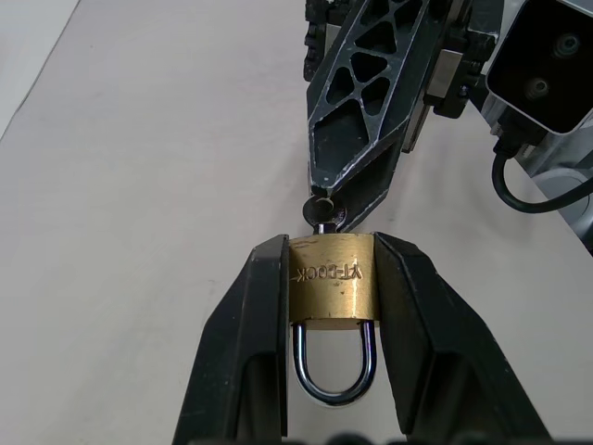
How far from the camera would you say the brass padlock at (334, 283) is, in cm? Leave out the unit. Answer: 9.3
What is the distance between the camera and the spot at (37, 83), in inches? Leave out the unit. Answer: 13.4
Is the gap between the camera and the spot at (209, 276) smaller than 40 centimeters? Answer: yes
